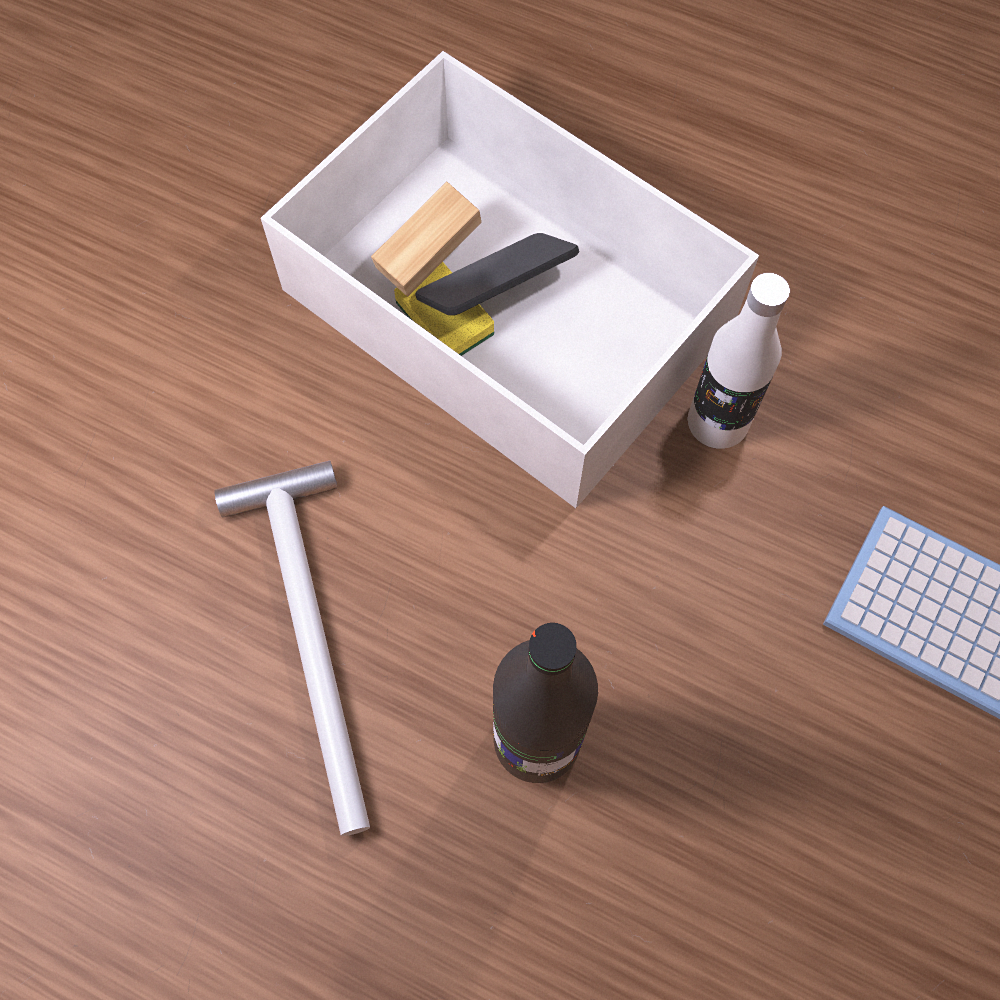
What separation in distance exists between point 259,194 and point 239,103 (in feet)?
0.414

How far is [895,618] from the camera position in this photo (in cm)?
103.0

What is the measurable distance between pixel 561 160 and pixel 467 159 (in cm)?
14.2

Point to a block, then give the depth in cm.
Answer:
(427, 238), 112.2 cm

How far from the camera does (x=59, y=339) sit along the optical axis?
115.8cm

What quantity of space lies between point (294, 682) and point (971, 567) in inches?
24.36

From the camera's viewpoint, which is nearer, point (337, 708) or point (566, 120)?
point (337, 708)

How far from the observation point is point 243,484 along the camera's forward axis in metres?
1.071

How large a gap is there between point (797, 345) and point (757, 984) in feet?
1.960

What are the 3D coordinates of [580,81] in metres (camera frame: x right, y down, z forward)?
(0.090, -0.466, 1.287)

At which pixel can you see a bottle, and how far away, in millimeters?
[543,704], 789 millimeters

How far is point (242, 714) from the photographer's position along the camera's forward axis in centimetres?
101.2

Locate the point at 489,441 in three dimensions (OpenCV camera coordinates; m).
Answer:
(-0.010, -0.056, 1.109)

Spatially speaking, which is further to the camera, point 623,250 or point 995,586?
point 623,250

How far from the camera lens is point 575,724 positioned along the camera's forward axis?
32.08 inches

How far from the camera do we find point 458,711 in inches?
39.92

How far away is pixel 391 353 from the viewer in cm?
110.7

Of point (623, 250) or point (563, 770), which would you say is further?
point (623, 250)

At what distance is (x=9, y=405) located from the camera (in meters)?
1.129
